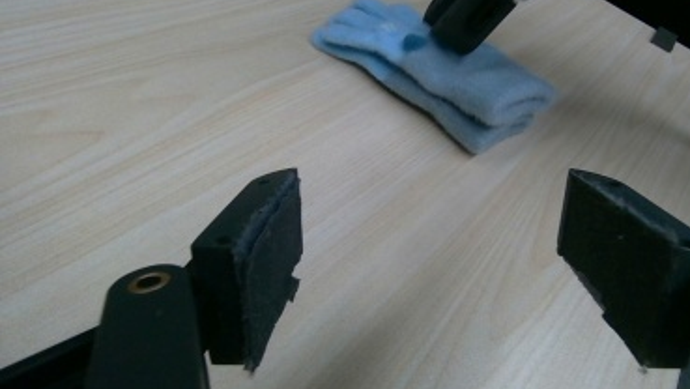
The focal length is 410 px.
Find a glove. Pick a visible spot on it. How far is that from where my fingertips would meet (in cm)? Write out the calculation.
Where the fingertips would meet: pixel (431, 197), depth ≈ 11.4 cm
Glove: pixel (468, 86), depth ≈ 20.3 cm
Forward = object depth - fingertip depth = 20.3 - 11.4 = 8.9 cm
Right of the fingertips ≈ 2.6 cm
Down from the fingertips ≈ -4.9 cm
Distance = √(forward² + right² + down²) = √(8.9² + 2.6² + (-4.9)²) = 10.5 cm
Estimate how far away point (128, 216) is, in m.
0.146
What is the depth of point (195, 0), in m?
0.237
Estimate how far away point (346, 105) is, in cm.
21.4
